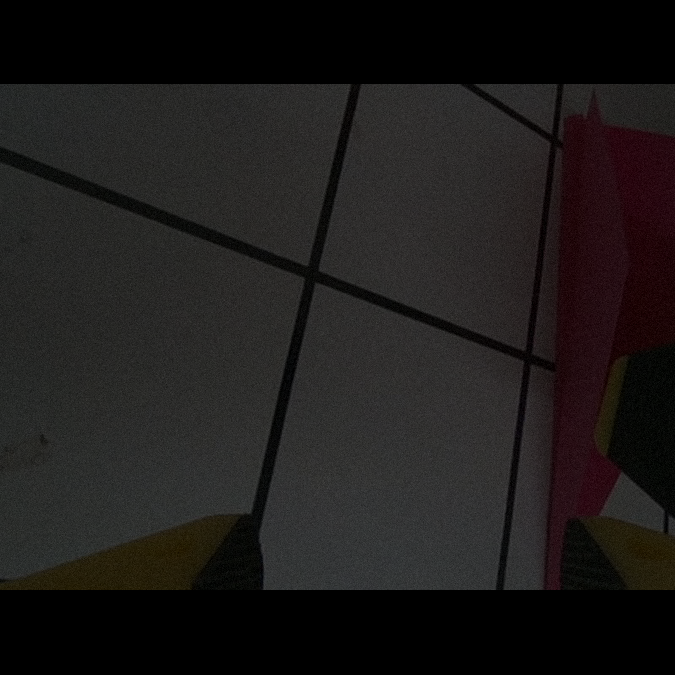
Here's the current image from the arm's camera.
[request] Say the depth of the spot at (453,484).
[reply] Estimated at 9.3 in.
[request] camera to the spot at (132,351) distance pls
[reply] 7.3 in from the camera.
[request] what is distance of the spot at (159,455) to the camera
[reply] Close to 7.3 in.
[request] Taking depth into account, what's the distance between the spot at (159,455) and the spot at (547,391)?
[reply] 6.1 in or so.
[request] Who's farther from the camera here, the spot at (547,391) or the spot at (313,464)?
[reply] Looks like the spot at (547,391).
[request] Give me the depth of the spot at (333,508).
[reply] Roughly 8.3 in.
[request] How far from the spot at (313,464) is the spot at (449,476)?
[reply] About 2.1 in apart.
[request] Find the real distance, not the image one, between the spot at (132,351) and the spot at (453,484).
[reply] Somewhere around 4.7 in.
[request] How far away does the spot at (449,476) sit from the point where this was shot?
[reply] Looks like 9.2 in.
